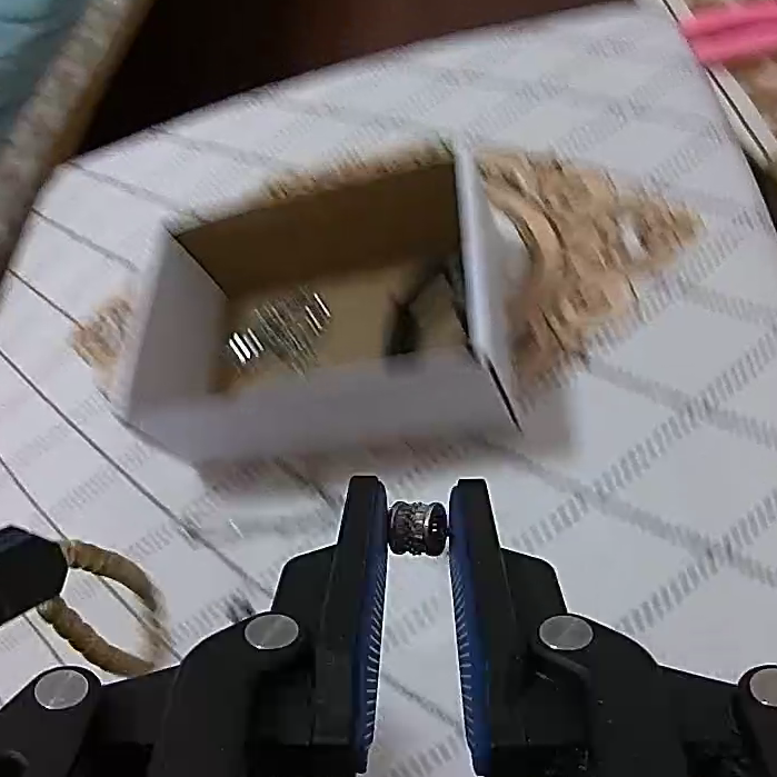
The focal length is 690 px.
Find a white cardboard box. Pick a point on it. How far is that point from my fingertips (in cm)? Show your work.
Where the fingertips would meet: pixel (420, 512), depth: about 12.9 cm
White cardboard box: pixel (429, 207), depth: about 35.8 cm
Ahead = object depth - fingertip depth = 35.8 - 12.9 = 22.9 cm
Right of the fingertips: about 0.6 cm
Down from the fingertips: about -9.8 cm
Straight-line distance = sqrt(ahead^2 + right^2 + down^2) = sqrt(22.9^2 + 0.6^2 + (-9.8)^2) = 24.9 cm
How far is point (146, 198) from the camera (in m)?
0.51
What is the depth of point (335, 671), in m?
0.07
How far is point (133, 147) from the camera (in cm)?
56.4
